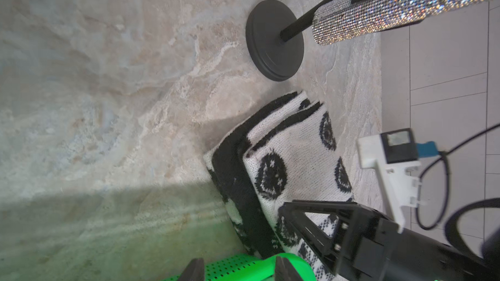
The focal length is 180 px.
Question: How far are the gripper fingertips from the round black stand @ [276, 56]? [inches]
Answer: I estimate 10.8 inches.

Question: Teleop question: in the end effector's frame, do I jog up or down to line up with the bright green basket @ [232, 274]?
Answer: Shift down.

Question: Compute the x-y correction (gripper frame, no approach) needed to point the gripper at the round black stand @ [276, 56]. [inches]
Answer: The gripper should go 2.0 inches right and 3.4 inches up.

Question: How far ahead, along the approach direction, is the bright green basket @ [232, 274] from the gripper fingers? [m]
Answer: 0.040 metres in the pointing direction.

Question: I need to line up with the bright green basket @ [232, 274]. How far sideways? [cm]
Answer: 1.0 centimetres left.

